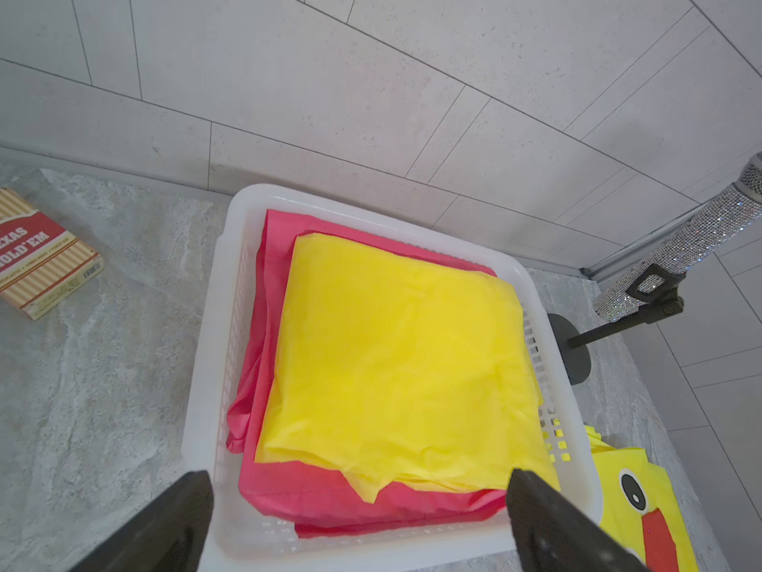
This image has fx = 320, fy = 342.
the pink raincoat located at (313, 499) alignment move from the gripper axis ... left: 3.4 cm; down: 11.7 cm
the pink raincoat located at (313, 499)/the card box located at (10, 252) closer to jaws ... the pink raincoat
